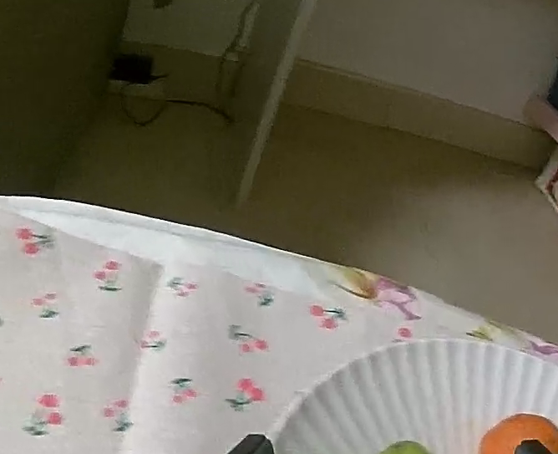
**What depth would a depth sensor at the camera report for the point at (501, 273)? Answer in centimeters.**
100.9 centimeters

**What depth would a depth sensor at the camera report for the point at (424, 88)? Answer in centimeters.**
124.9 centimeters

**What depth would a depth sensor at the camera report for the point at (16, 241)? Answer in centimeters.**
27.8 centimeters

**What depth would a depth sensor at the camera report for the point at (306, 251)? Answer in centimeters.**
90.3 centimeters

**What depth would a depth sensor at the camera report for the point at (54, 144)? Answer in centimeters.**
66.3 centimeters

